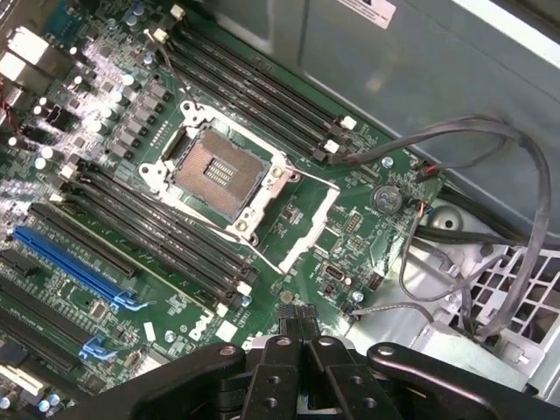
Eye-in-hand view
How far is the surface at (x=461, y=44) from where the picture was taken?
approximately 13.6 cm

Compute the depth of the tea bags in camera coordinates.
not found

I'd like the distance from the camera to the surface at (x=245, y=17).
approximately 23.3 cm

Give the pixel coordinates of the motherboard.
(x=219, y=210)

